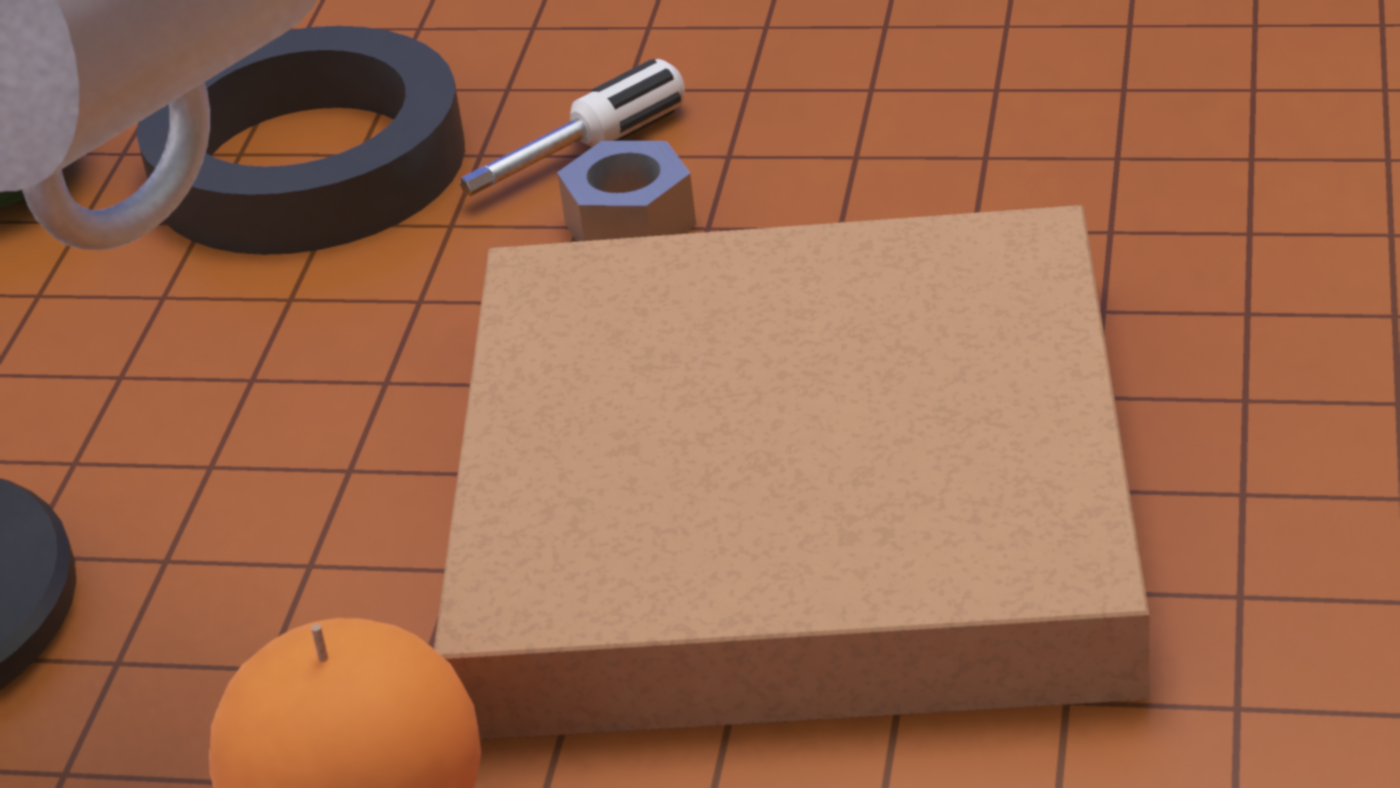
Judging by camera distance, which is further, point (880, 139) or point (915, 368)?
point (880, 139)

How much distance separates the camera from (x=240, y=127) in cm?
102.1

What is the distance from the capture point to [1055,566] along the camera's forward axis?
29.29 inches

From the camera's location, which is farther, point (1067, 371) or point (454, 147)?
point (454, 147)

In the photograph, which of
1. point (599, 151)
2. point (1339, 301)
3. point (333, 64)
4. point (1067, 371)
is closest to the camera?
point (1067, 371)

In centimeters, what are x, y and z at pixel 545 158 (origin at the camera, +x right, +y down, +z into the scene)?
(-5.3, -8.1, 98.8)

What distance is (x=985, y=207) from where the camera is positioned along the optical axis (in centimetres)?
93.7

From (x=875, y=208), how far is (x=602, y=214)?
9.1 centimetres

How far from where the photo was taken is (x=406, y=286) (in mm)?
933

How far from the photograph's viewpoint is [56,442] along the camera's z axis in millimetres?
884

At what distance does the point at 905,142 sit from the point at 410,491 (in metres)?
0.230

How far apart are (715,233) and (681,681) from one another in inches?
7.40

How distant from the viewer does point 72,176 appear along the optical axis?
1010mm

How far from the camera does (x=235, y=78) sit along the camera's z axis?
3.317ft

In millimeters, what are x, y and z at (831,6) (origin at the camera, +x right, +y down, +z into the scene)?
(48, -142, 1053)

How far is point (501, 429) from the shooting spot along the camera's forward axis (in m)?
0.815

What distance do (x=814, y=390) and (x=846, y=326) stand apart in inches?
1.24
